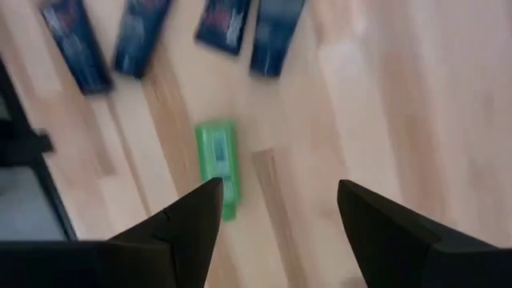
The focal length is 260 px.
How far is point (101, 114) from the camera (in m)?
0.280
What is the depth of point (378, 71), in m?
0.234
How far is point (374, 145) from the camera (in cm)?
24.6
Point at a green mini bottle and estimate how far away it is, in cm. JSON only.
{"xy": [216, 132], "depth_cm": 24.1}
